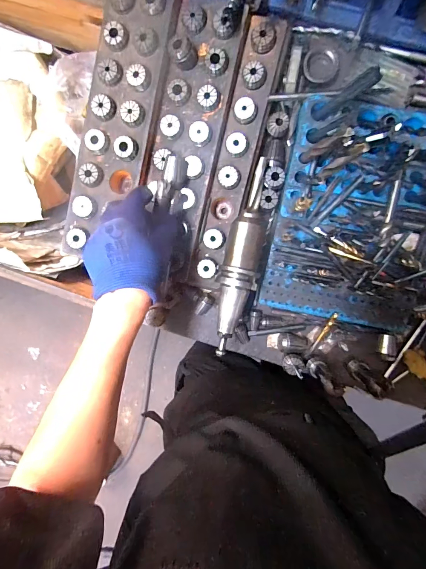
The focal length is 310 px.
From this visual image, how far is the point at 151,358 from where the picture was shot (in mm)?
1345

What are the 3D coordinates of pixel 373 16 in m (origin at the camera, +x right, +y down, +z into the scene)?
(0.211, -0.351, 0.402)

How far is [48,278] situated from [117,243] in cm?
43.4

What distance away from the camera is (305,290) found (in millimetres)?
476

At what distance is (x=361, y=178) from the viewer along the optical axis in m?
0.41

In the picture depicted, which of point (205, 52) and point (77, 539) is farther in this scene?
point (205, 52)

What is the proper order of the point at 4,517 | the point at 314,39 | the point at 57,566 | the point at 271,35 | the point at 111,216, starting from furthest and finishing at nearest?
1. the point at 314,39
2. the point at 271,35
3. the point at 111,216
4. the point at 4,517
5. the point at 57,566

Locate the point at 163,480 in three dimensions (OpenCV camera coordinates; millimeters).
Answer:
(-55, 218, 341)

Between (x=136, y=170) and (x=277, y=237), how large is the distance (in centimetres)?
22.1

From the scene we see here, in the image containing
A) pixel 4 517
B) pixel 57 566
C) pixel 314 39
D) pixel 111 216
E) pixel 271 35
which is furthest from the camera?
pixel 314 39

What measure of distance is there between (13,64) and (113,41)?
49.7cm

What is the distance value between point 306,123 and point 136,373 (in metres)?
1.21

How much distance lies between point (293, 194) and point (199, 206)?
137 mm

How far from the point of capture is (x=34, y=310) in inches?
54.68

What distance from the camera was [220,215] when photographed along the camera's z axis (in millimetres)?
480

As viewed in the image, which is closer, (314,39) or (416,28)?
(416,28)

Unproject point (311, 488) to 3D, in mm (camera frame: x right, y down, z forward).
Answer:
(87, 180, 270)

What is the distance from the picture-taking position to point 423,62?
1.418 ft

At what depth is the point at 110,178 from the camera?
0.43 meters

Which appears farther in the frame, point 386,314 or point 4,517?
point 386,314

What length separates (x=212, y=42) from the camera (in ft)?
1.33

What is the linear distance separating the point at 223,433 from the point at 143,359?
1.03 m

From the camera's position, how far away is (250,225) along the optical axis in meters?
0.42
